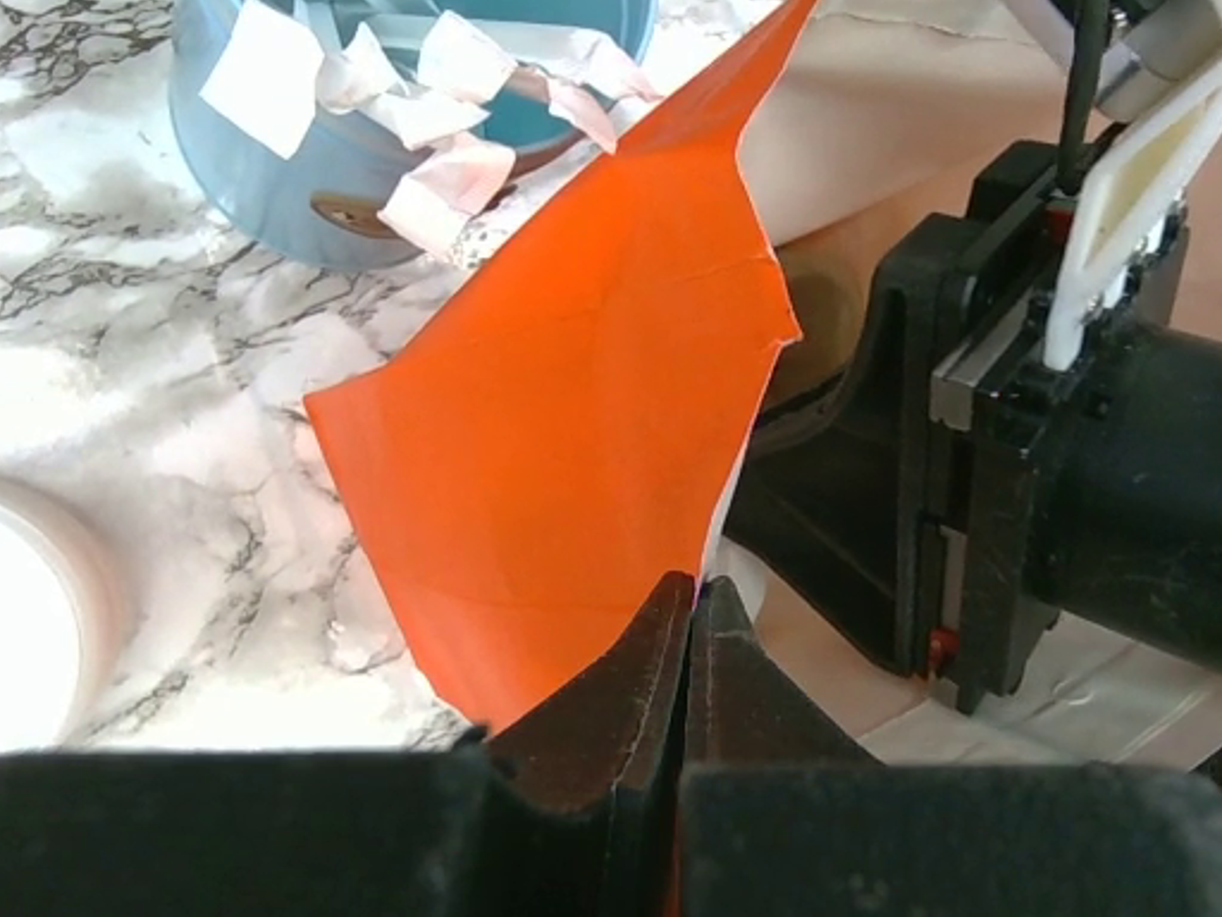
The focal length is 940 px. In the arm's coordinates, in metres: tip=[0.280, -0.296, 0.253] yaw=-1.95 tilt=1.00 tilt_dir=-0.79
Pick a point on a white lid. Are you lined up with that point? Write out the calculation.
White lid: at (39, 588)
Where the gripper would land if lowered vertically: (603, 578)
Gap right in the picture ≈ -0.101 m
Gap up in the picture ≈ -0.009 m
Picture right, in the arm's axes = (cos(yaw), sin(yaw)) = (cos(-1.95), sin(-1.95)) = (-0.370, -0.929)
Picture up, in the arm's axes = (-sin(yaw), cos(yaw)) = (0.929, -0.370)
Move = gap right × picture right + gap up × picture up = -0.101 × (-0.370, -0.929) + (-0.009) × (0.929, -0.370) = (0.029, 0.097) m
New position = tip + move = (0.280, -0.296) + (0.029, 0.097) = (0.309, -0.199) m
Length of the move = √(0.029² + 0.097²) = 0.101 m
Lined up (within 0.02 m)? 0.101 ≥ 0.02, so no
